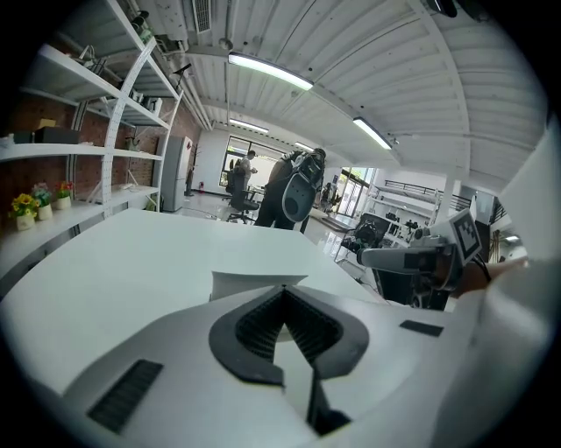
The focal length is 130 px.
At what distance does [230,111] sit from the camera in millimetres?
2835

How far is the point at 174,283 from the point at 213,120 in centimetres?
580.1

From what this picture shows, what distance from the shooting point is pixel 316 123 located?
293.7 cm

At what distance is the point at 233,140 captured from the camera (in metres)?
4.367

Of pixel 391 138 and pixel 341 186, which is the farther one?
pixel 341 186

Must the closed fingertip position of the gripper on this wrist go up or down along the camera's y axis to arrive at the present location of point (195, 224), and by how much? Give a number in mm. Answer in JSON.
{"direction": "up", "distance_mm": 45}

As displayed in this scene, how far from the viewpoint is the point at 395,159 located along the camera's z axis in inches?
107.34

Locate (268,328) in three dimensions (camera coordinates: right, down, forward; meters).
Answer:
(-0.009, 0.080, 0.083)

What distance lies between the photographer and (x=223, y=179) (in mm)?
4813

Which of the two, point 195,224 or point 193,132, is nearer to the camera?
point 195,224

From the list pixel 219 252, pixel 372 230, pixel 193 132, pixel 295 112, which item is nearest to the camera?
pixel 219 252

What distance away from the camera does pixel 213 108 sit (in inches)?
117.63

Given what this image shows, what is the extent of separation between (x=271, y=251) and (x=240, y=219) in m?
2.611

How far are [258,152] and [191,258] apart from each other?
528.5 cm

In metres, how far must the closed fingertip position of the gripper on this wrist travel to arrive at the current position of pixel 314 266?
0.309

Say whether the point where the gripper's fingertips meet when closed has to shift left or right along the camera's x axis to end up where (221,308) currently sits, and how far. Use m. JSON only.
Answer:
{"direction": "left", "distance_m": 0.048}

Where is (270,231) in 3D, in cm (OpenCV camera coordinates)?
(-4.6, 4.0, 56.8)

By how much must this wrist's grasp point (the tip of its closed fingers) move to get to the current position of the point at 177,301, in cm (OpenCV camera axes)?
(-17.8, 7.7, 5.5)

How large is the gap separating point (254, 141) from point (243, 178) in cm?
286.9

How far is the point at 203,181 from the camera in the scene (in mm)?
4597

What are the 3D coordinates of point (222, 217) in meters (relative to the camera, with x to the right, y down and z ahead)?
(-1.335, -0.108, 2.856)

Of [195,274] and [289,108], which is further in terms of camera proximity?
[289,108]

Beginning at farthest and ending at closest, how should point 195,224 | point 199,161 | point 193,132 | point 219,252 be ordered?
point 199,161 → point 193,132 → point 195,224 → point 219,252

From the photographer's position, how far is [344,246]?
182.0cm

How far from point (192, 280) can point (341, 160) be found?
17.310 ft

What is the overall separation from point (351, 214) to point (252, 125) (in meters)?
4.607

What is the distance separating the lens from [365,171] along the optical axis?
4.418 meters
